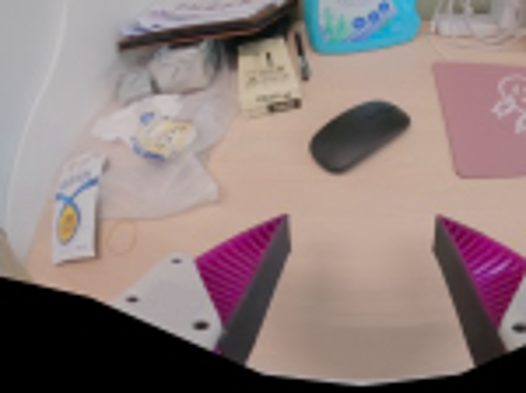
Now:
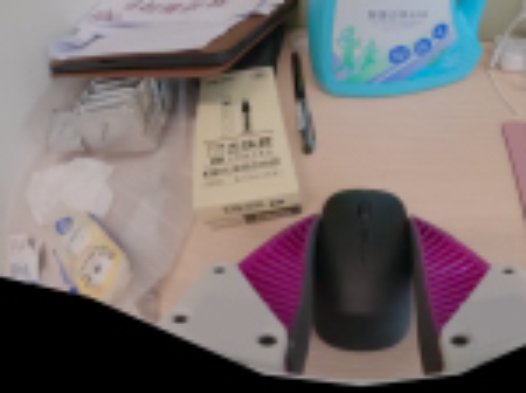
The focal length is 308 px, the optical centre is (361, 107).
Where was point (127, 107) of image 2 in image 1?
[193, 57]
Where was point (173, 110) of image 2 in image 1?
[218, 67]
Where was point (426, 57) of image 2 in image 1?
[376, 24]
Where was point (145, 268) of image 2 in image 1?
[204, 135]
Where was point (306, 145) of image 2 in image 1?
[305, 76]
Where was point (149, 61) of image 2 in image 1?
[210, 28]
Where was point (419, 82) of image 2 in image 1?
[375, 41]
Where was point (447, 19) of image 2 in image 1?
out of view
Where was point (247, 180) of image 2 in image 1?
[270, 84]
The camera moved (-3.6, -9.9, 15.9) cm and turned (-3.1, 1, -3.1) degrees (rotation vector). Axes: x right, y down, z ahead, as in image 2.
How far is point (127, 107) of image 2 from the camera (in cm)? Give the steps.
In image 1: (193, 57)
Lens distortion: too large to triangulate
Depth ≈ 19.7 cm
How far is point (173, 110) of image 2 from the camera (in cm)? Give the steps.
In image 1: (218, 67)
Lens distortion: too large to triangulate
Depth ≈ 25.9 cm
